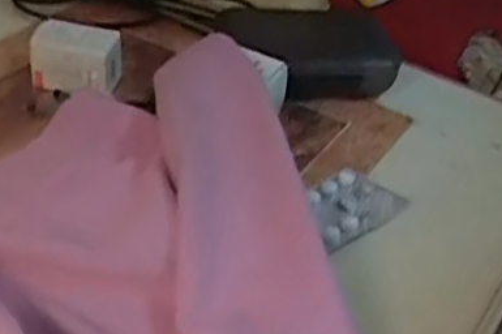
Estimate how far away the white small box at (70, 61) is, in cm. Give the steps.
Opposite edges: (29, 57), (122, 58)
Actual size: about 7.5 cm
Size in the image = sqrt((122 - 29)^2 + (58 - 57)^2) = 93 px
Focal length: about 760 px
Depth = focal length * actual size / size in the image = 760 * 7.5 / 93 = 61.3 cm
